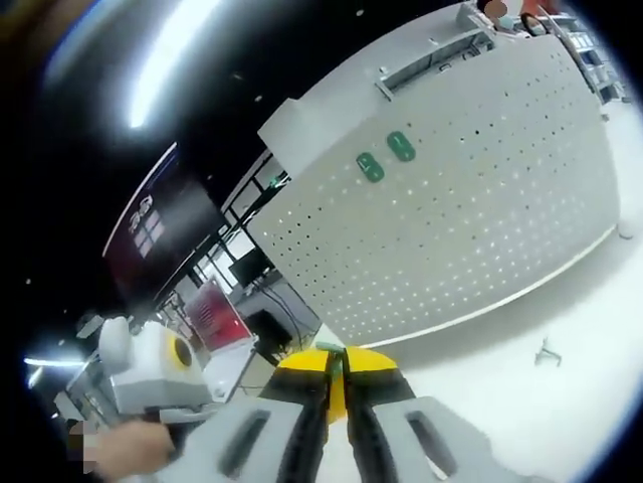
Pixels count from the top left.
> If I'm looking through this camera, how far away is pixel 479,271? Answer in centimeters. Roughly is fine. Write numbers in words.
Twenty-eight centimetres.
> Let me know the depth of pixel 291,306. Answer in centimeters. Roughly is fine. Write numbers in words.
Two hundred thirty-four centimetres.
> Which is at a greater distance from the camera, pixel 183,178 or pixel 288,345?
Pixel 288,345.
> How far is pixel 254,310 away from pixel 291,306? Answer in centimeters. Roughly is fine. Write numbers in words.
Fifty-nine centimetres.
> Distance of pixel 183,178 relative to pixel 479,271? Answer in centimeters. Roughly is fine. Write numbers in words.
Seventy-four centimetres.
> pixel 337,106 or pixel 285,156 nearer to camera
Pixel 337,106.
